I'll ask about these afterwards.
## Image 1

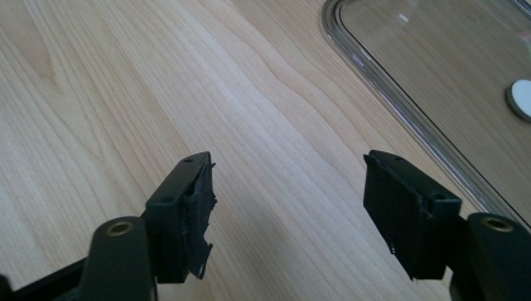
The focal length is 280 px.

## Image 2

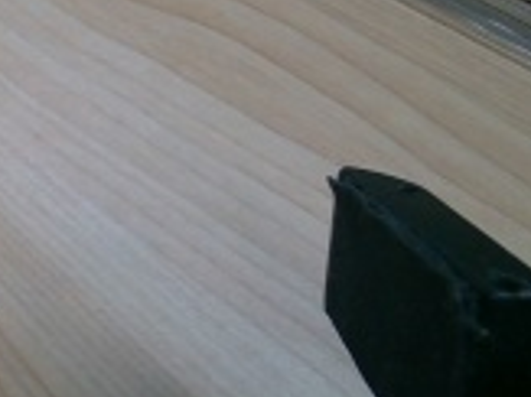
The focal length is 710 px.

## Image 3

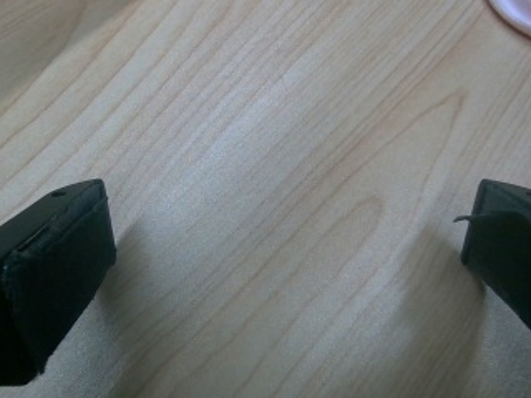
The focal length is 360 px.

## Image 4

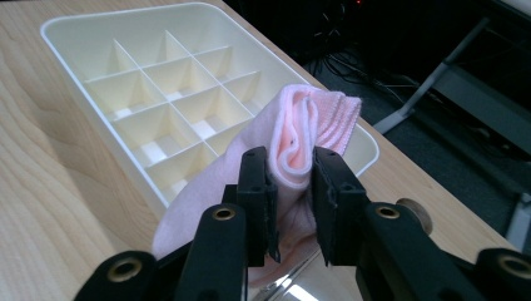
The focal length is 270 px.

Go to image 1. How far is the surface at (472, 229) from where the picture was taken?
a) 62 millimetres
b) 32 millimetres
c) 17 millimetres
a) 62 millimetres

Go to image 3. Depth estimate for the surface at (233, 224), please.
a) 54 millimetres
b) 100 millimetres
b) 100 millimetres

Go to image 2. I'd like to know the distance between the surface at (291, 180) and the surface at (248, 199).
11 millimetres.

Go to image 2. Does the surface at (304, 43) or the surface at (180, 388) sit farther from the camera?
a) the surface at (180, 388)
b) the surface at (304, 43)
b) the surface at (304, 43)

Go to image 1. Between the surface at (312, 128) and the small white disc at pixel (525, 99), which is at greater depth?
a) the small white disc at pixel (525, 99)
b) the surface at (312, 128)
a) the small white disc at pixel (525, 99)

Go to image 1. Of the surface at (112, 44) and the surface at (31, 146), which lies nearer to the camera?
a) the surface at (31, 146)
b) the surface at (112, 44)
a) the surface at (31, 146)

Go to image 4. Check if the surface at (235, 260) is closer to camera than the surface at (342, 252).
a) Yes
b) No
a) Yes

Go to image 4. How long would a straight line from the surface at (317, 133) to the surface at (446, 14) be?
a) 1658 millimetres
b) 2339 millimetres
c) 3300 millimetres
a) 1658 millimetres

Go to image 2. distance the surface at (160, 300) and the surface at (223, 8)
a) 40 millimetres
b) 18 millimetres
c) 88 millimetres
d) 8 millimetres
c) 88 millimetres

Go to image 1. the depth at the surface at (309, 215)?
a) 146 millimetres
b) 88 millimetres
a) 146 millimetres

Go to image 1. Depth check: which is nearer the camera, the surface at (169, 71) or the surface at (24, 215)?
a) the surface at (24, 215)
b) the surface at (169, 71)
a) the surface at (24, 215)

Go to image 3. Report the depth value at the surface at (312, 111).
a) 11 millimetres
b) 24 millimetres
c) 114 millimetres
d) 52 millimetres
c) 114 millimetres

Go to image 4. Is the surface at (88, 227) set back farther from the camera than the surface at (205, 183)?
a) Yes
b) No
a) Yes

